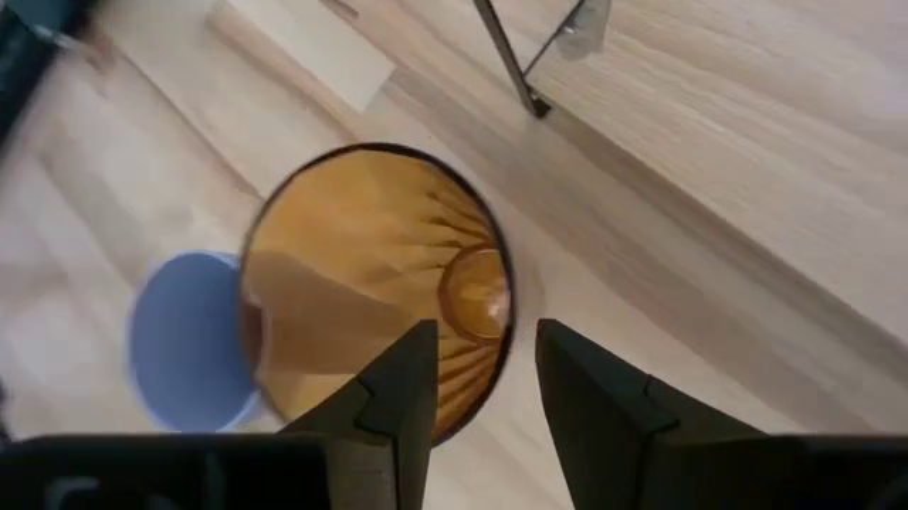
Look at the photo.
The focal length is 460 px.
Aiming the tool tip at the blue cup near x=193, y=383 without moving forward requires 129 mm to the left and 72 mm down.
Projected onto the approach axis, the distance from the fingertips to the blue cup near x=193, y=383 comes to 81 mm.
